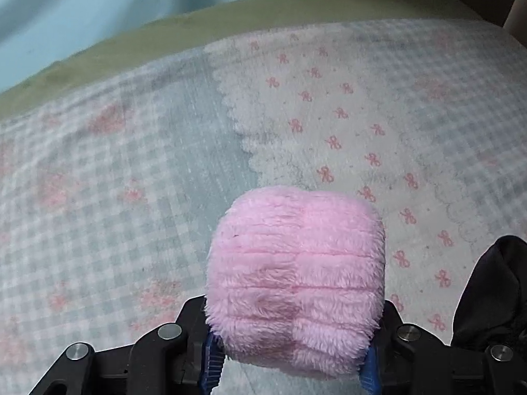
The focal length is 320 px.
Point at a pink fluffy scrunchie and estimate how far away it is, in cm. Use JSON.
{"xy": [297, 262], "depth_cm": 8.9}
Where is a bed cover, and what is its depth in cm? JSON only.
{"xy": [58, 222], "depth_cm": 23.5}
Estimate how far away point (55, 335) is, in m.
0.189
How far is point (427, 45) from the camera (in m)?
0.378
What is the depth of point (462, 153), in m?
0.295
